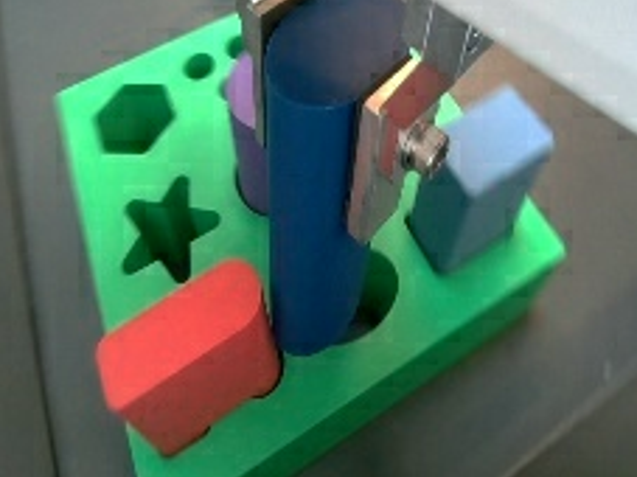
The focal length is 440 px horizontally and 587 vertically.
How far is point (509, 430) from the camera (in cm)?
24.3
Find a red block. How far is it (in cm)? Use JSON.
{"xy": [206, 349], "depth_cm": 16.1}
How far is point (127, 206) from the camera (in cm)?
25.6
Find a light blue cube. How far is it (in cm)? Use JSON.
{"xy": [498, 150], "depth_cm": 19.5}
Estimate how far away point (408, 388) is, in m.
0.24
